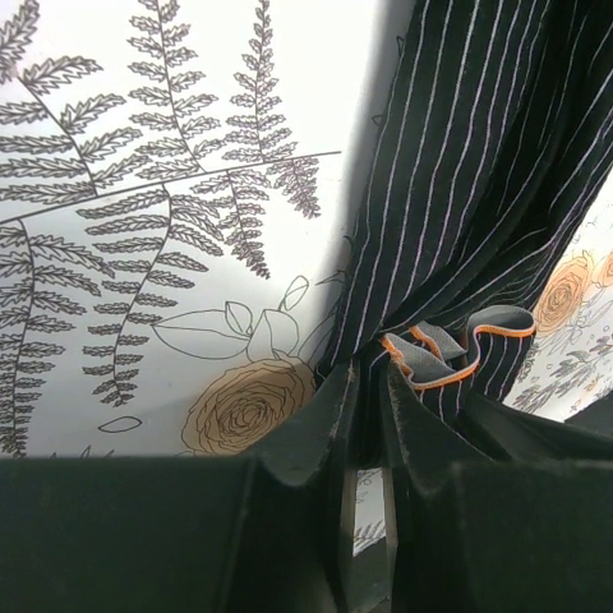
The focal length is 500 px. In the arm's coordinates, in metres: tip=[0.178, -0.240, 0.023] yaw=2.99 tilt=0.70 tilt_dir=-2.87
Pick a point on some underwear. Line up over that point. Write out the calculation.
Underwear: at (510, 153)
Where the gripper would land: (368, 371)
Gap right in the picture: about 0.048 m
Gap up in the picture: about 0.056 m
Picture right, in the arm's axes = (cos(yaw), sin(yaw)) = (cos(2.99), sin(2.99)) = (-0.989, 0.151)
Picture up, in the arm's axes = (-sin(yaw), cos(yaw)) = (-0.151, -0.989)
Move = gap right * picture right + gap up * picture up = 0.048 * (-0.989, 0.151) + 0.056 * (-0.151, -0.989) = (-0.056, -0.048) m
Target = tip + move = (0.178, -0.240) + (-0.056, -0.048) = (0.122, -0.288) m
Distance to move = sqrt((-0.056)^2 + (-0.048)^2) = 0.074 m
Lined up before the move (within 0.02 m)? 0.074 >= 0.02, so no
